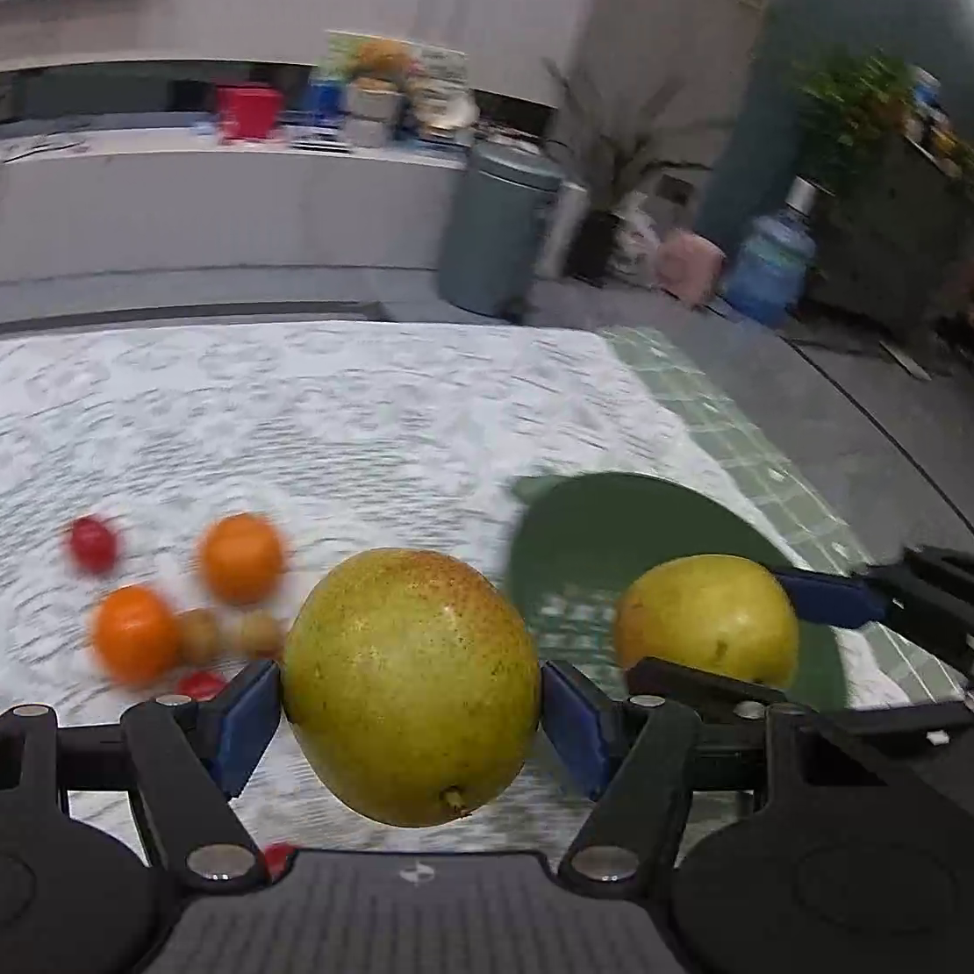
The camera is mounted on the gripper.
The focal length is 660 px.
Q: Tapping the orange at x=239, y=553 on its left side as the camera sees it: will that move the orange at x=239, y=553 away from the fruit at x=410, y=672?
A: no
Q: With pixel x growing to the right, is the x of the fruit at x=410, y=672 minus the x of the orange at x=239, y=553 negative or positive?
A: positive
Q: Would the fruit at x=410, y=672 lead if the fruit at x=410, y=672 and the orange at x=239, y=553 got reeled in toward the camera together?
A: yes
